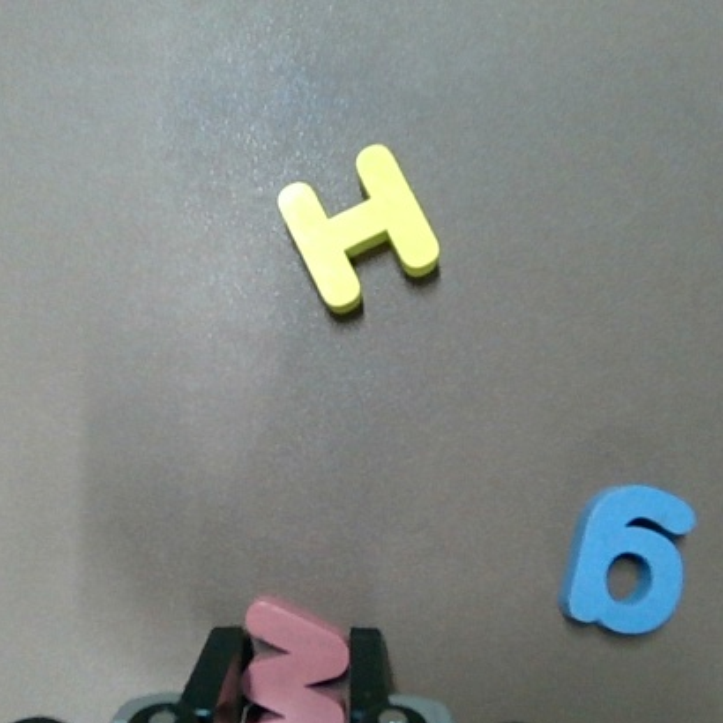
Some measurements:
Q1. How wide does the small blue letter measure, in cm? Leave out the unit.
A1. 2.4

